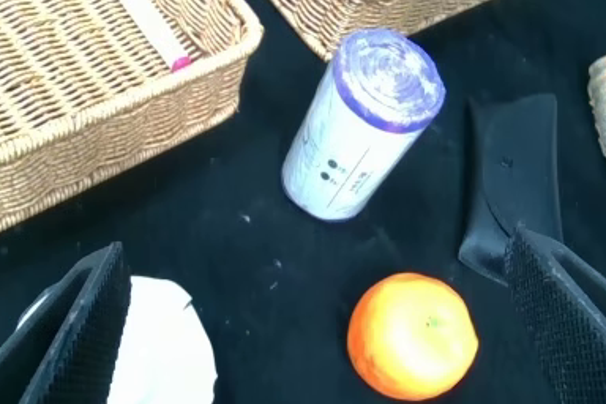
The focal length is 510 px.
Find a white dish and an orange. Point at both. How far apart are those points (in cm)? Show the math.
White dish: pixel (160, 382), depth ≈ 25.5 cm
Orange: pixel (412, 335), depth ≈ 28.3 cm
Difference in the image plane ≈ 13.5 cm
Depth difference = 28.3 - 25.5 = 2.8 cm
Distance = √(difference in the image plane² + depth difference²) = √(13.5² + 2.8²) = 13.8 cm
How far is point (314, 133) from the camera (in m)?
0.296
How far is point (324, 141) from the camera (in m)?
0.291
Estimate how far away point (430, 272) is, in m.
0.360
